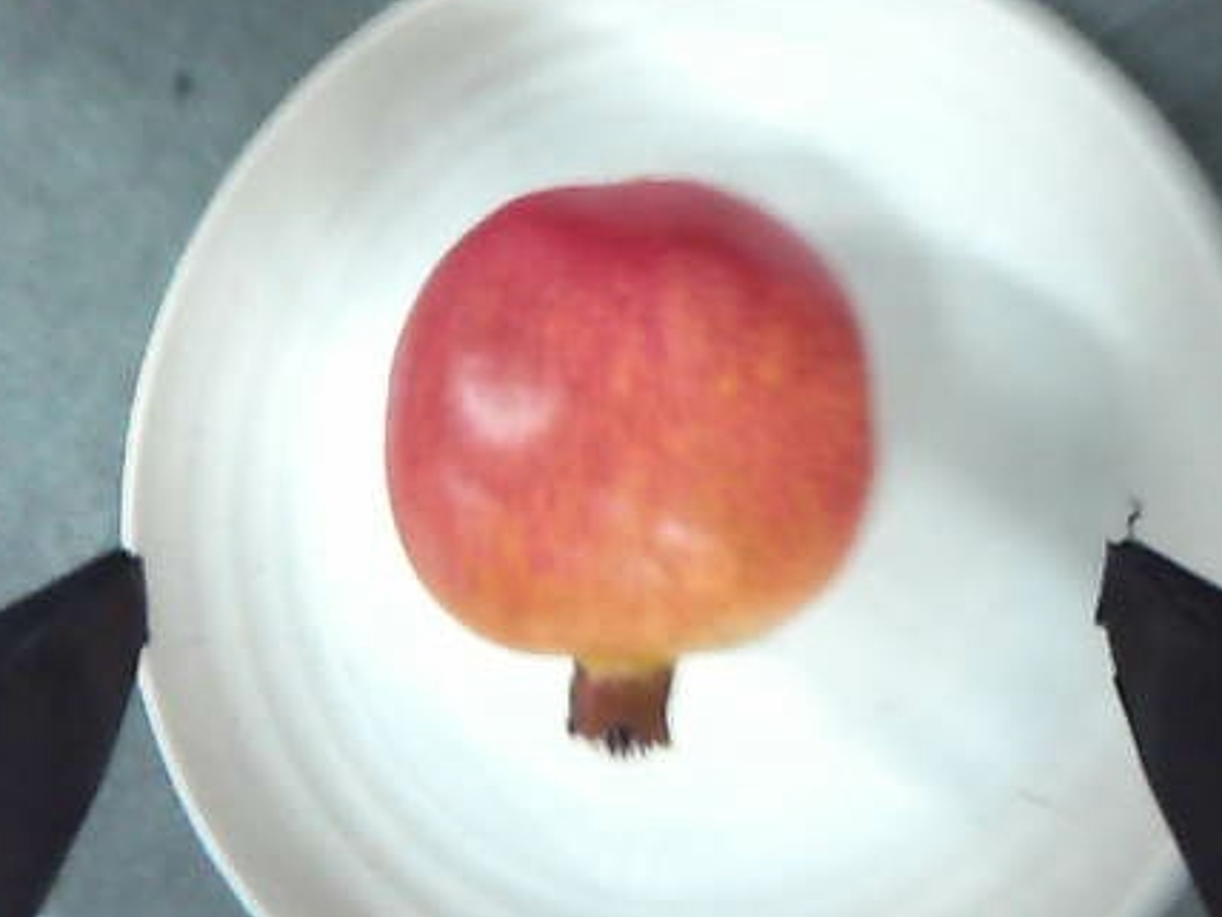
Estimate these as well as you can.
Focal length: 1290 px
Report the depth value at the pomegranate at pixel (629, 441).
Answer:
I'd estimate 0.184 m.
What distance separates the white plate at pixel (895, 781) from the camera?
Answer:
About 0.221 m.
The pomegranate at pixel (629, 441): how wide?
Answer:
Somewhere near 0.083 m.
